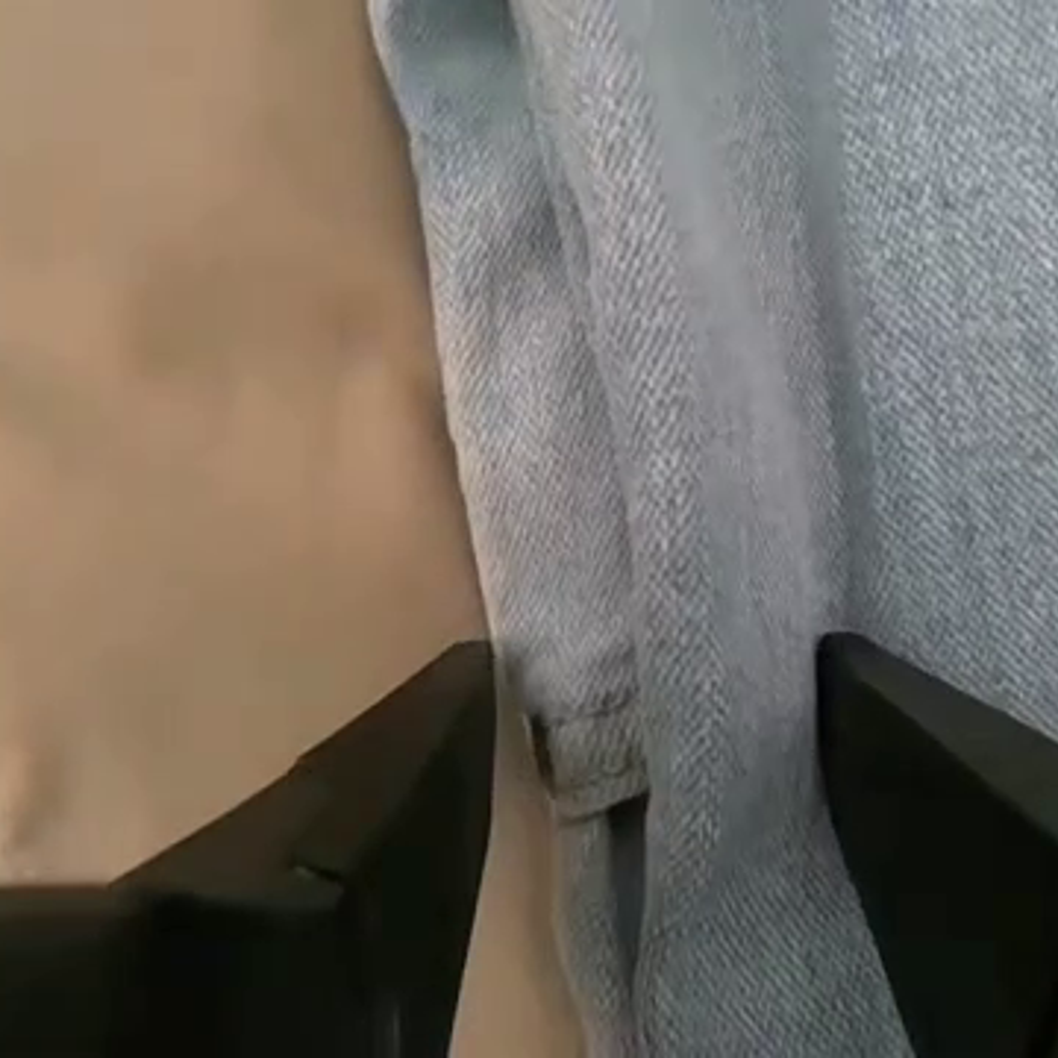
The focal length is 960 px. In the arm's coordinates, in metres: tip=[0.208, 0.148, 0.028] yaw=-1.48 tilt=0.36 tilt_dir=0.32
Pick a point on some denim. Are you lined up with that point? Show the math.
Denim: at (971, 304)
Where the gripper would land: (666, 694)
Gap right in the image ~ 0.035 m
Gap up in the image ~ 0.045 m
Image right, in the arm's axes = (cos(yaw), sin(yaw)) = (cos(-1.48), sin(-1.48)) = (0.091, -0.996)
Image up, in the arm's axes = (-sin(yaw), cos(yaw)) = (0.996, 0.091)
Move = gap right * image right + gap up * image up = 0.035 * (0.091, -0.996) + 0.045 * (0.996, 0.091) = (0.048, -0.031) m
Target = tip + move = (0.208, 0.148) + (0.048, -0.031) = (0.256, 0.117) m
Length of the move = sqrt(0.048**2 + (-0.031)**2) = 0.057 m
Lined up (within 0.02 m)? 0.057 >= 0.02, so no
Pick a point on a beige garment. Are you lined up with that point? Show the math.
Beige garment: at (45, 495)
Where the gripper would land: (666, 694)
Gap right in the image ~ -0.079 m
Gap up in the image ~ 0.022 m
Image right, in the arm's axes = (cos(yaw), sin(yaw)) = (cos(-1.48), sin(-1.48)) = (0.091, -0.996)
Image up, in the arm's axes = (-sin(yaw), cos(yaw)) = (0.996, 0.091)
Move = gap right * image right + gap up * image up = -0.079 * (0.091, -0.996) + 0.022 * (0.996, 0.091) = (0.015, 0.081) m
Target = tip + move = (0.208, 0.148) + (0.015, 0.081) = (0.223, 0.229) m
Length of the move = sqrt(0.015**2 + 0.081**2) = 0.082 m
Lined up (within 0.02 m)? 0.082 >= 0.02, so no
